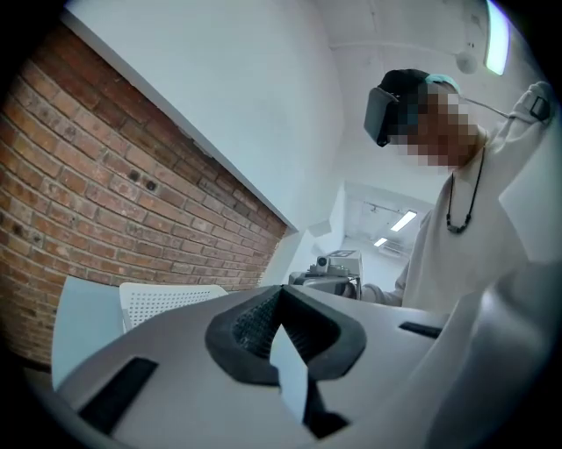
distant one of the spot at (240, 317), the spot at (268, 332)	spot at (268, 332)
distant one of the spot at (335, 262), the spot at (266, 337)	spot at (335, 262)
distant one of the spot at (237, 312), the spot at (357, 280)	spot at (357, 280)
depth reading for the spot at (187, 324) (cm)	5.0
